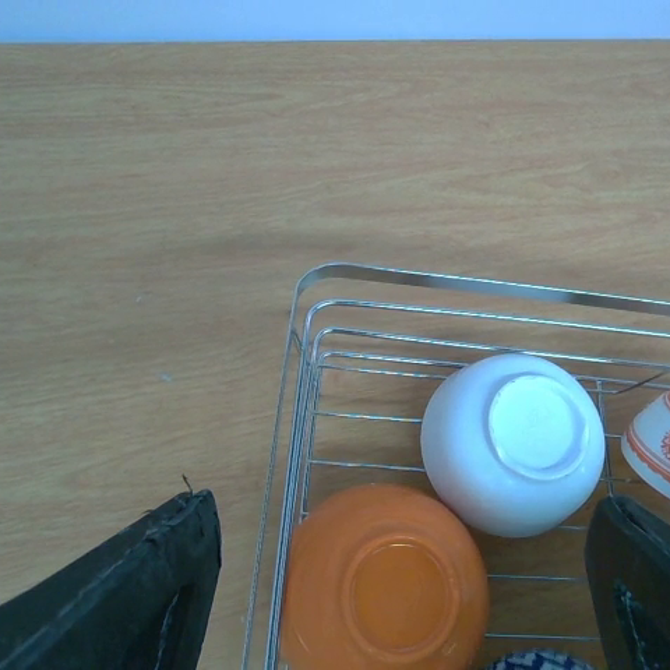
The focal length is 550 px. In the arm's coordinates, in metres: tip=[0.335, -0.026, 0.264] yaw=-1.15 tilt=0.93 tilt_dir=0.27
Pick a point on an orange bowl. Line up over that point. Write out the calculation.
Orange bowl: at (385, 578)
Spot straight below the gripper: (327, 572)
Offset right in the picture ≈ 0.026 m
Offset up in the picture ≈ -0.002 m
Picture right, in the arm's axes = (cos(yaw), sin(yaw)) = (cos(-1.15), sin(-1.15)) = (0.408, -0.913)
Picture up, in the arm's axes = (-sin(yaw), cos(yaw)) = (0.913, 0.408)
Move = offset right × picture right + offset up × picture up = 0.026 × (0.408, -0.913) + (-0.002) × (0.913, 0.408) = (0.009, -0.025) m
New position = tip + move = (0.335, -0.026) + (0.009, -0.025) = (0.344, -0.051) m
Length of the move = √(0.009² + (-0.025)²) = 0.027 m
Lined up before the move (within 0.02 m)? 0.027 ≥ 0.02, so no
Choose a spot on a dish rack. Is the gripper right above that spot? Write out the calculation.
Dish rack: at (380, 334)
Spot straight below the gripper: (327, 572)
Offset right in the picture ≈ 0.031 m
Offset up in the picture ≈ 0.160 m
Picture right, in the arm's axes = (cos(yaw), sin(yaw)) = (cos(-1.15), sin(-1.15)) = (0.408, -0.913)
Picture up, in the arm's axes = (-sin(yaw), cos(yaw)) = (0.913, 0.408)
Move = offset right × picture right + offset up × picture up = 0.031 × (0.408, -0.913) + 0.160 × (0.913, 0.408) = (0.159, 0.037) m
New position = tip + move = (0.335, -0.026) + (0.159, 0.037) = (0.494, 0.011) m
Length of the move = √(0.159² + 0.037²) = 0.163 m
Lined up (within 0.02 m)? 0.163 ≥ 0.02, so no
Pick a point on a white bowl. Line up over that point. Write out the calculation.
White bowl: at (512, 436)
Spot straight below the gripper: (327, 572)
Offset right in the picture ≈ 0.094 m
Offset up in the picture ≈ 0.070 m
Picture right, in the arm's axes = (cos(yaw), sin(yaw)) = (cos(-1.15), sin(-1.15)) = (0.408, -0.913)
Picture up, in the arm's axes = (-sin(yaw), cos(yaw)) = (0.913, 0.408)
Move = offset right × picture right + offset up × picture up = 0.094 × (0.408, -0.913) + 0.070 × (0.913, 0.408) = (0.102, -0.057) m
New position = tip + move = (0.335, -0.026) + (0.102, -0.057) = (0.437, -0.083) m
Length of the move = √(0.102² + (-0.057)²) = 0.117 m
Lined up before the move (within 0.02 m)? 0.117 ≥ 0.02, so no
